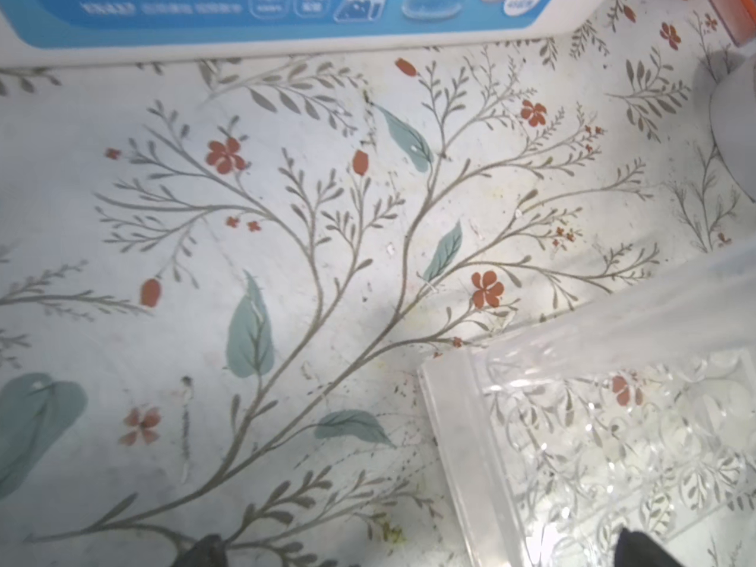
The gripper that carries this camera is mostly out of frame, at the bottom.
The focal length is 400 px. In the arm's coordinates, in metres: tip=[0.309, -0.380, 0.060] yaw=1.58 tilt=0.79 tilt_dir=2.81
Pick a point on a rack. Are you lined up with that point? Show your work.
Rack: at (474, 496)
Going straight down, the gripper lands at: (378, 527)
Gap right in the picture ≈ 0.035 m
Gap up in the picture ≈ 0.008 m
Picture right, in the arm's axes = (cos(yaw), sin(yaw)) = (cos(1.58), sin(1.58)) = (-0.009, 1.000)
Picture up, in the arm's axes = (-sin(yaw), cos(yaw)) = (-1.000, -0.009)
Move = gap right * picture right + gap up * picture up = 0.035 * (-0.009, 1.000) + 0.008 * (-1.000, -0.009) = (-0.008, 0.035) m
New position = tip + move = (0.309, -0.380) + (-0.008, 0.035) = (0.301, -0.345) m
Distance to move = sqrt((-0.008)^2 + 0.035^2) = 0.036 m
Lined up (within 0.02 m)? 0.036 >= 0.02, so no
